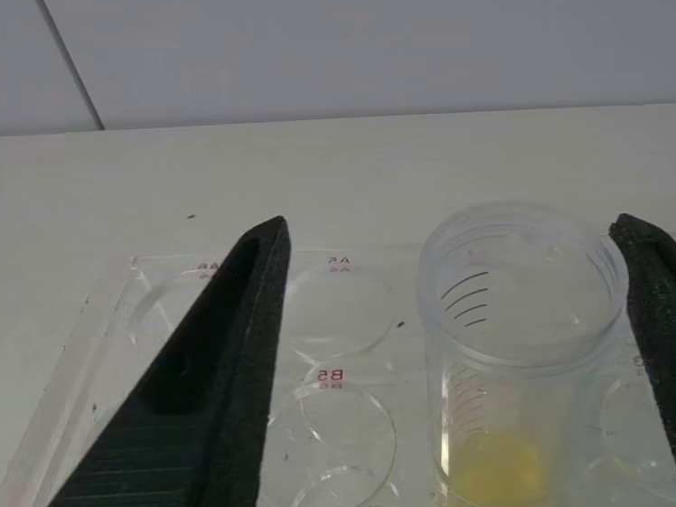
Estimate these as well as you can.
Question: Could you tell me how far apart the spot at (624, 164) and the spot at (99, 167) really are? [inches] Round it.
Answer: Straight line: 11 in.

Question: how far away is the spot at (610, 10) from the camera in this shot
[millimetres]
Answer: Looks like 283 mm.

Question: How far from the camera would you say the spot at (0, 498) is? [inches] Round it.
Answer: Depth: 8 in.

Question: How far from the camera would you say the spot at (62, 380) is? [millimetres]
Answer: Its depth is about 244 mm.

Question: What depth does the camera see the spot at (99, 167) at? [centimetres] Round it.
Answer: The spot at (99, 167) sits about 34 cm away.

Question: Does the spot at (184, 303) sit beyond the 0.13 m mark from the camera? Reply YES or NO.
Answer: YES.

